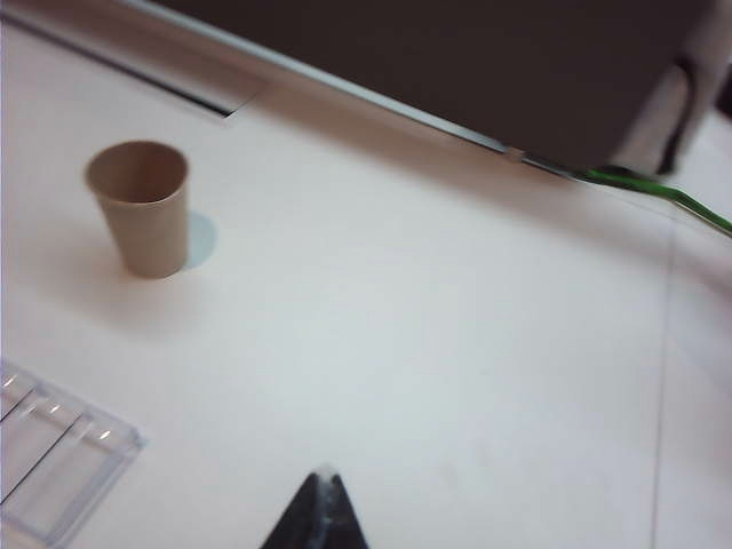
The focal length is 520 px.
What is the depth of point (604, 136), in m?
0.562
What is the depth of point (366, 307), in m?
0.455
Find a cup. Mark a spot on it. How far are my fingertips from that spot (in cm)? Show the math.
Where the fingertips would meet: at (323, 475), depth ≈ 9.6 cm
Cup: at (141, 206), depth ≈ 36.5 cm
Ahead = object depth - fingertip depth = 36.5 - 9.6 = 26.9 cm
Right of the fingertips ≈ -15.3 cm
Down from the fingertips ≈ -8.4 cm
Total distance = √(ahead² + right² + down²) = √(26.9² + (-15.3)² + (-8.4)²) = 32.1 cm
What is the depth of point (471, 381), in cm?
42.1
